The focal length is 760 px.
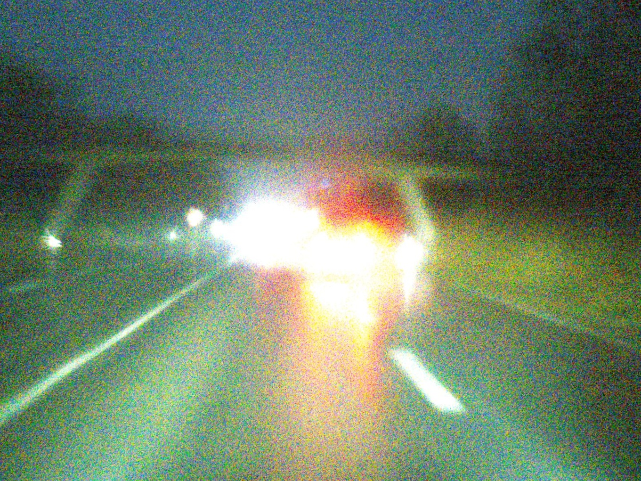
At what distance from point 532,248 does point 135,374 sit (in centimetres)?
2428

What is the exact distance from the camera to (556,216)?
3079 centimetres

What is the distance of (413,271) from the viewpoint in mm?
36269

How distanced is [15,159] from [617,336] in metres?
41.2

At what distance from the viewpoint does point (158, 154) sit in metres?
45.6

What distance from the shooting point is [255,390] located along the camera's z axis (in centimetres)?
721

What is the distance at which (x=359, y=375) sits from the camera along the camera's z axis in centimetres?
777

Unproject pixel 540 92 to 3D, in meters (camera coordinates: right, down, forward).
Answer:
(10.86, -6.97, 37.60)

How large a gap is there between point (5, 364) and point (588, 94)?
23103 mm

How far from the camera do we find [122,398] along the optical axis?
22.1 feet

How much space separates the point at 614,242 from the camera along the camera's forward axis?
24911 millimetres

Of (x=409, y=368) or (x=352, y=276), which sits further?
(x=352, y=276)

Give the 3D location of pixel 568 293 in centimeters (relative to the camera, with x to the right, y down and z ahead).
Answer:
(644, 132, 1995)

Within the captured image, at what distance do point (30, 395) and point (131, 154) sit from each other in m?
40.6

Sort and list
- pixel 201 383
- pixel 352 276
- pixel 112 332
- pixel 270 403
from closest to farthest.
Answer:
pixel 270 403 → pixel 201 383 → pixel 112 332 → pixel 352 276

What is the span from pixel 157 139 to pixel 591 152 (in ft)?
80.4

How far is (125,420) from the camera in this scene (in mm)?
6212

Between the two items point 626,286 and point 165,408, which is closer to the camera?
point 165,408

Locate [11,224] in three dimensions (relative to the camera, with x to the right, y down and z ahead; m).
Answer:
(-16.38, -0.79, 39.91)

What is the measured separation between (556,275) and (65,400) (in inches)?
810

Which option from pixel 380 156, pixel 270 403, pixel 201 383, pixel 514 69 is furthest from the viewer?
pixel 380 156

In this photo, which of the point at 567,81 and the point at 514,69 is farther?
the point at 514,69

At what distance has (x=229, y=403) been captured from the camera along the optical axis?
678cm
